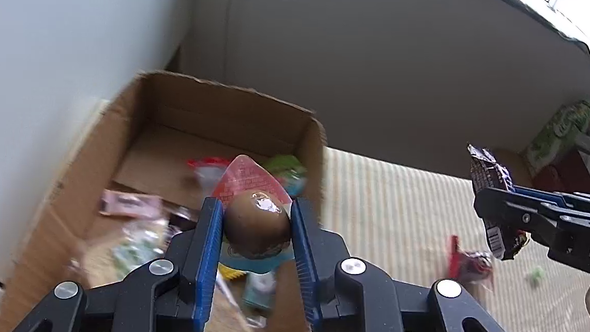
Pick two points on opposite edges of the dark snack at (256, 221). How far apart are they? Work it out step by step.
True size ≈ 2.5 cm
Edges: (256, 190), (256, 258)
Size in the image = 258 − 190 = 68 px
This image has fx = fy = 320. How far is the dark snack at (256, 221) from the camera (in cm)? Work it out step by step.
Distance from the camera = focal length × true size ÷ size in the image = 320 × 2.5 ÷ 68 = 11.8 cm
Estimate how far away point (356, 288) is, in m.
0.069
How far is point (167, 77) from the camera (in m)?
0.271
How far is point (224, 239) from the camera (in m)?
0.113
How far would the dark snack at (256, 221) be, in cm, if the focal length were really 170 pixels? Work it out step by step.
Distance from the camera = focal length × true size ÷ size in the image = 170 × 2.5 ÷ 68 = 6.2 cm
